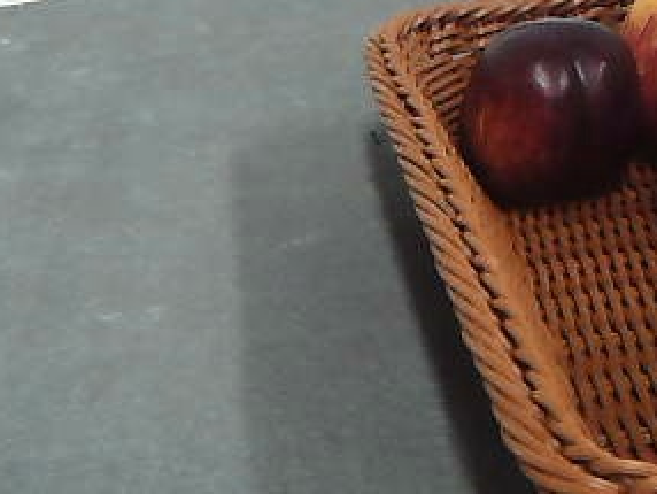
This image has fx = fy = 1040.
farther target (pixel [396, 428], pixel [529, 8]) - pixel [529, 8]
pixel [26, 42] vs pixel [341, 297] farther - pixel [26, 42]
pixel [164, 465] depth - 303 mm
est. distance pixel [164, 465] to pixel [529, 8] - 242 mm
pixel [143, 24] observed depth - 649 mm
distance from camera to pixel [644, 221] - 380 mm
